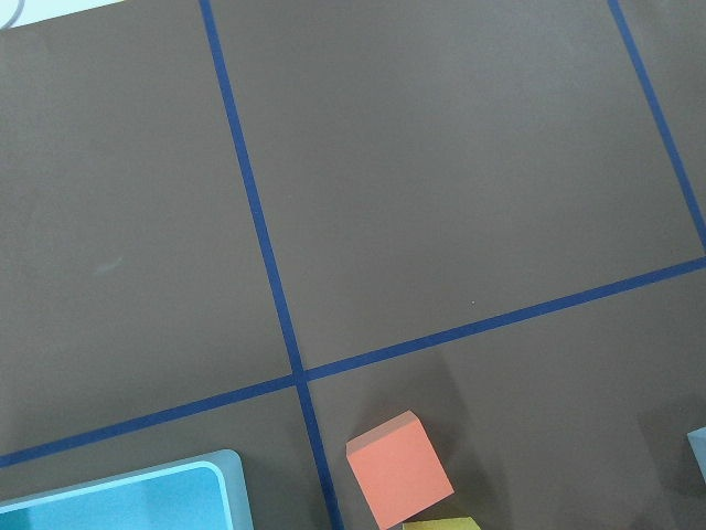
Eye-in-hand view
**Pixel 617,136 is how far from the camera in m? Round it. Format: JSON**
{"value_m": 0.50}

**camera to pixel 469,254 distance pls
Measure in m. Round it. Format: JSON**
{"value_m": 0.48}

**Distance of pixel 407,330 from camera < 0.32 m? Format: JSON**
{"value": false}

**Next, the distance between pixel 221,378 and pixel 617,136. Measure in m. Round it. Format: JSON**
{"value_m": 0.44}

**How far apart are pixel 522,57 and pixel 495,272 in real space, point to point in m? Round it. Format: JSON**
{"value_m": 0.22}

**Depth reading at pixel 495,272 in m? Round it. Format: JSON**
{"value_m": 0.48}

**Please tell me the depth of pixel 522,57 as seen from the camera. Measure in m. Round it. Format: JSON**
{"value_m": 0.51}

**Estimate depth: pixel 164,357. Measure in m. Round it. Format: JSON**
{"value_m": 0.46}

